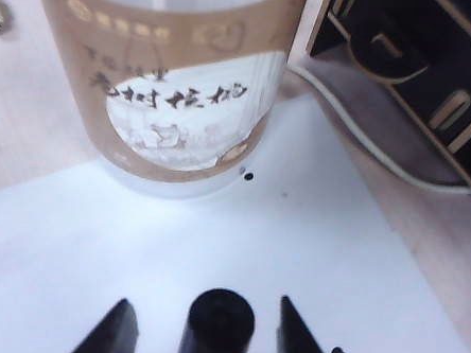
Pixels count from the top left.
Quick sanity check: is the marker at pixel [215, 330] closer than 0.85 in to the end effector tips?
yes

